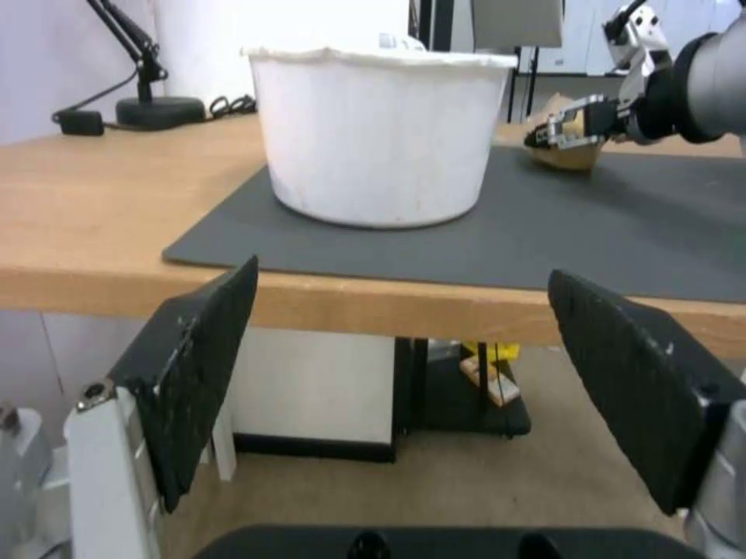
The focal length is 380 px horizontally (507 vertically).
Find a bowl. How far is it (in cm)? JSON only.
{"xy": [374, 132], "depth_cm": 26.6}
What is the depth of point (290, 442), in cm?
114.6
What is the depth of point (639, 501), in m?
1.051
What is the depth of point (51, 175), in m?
0.414
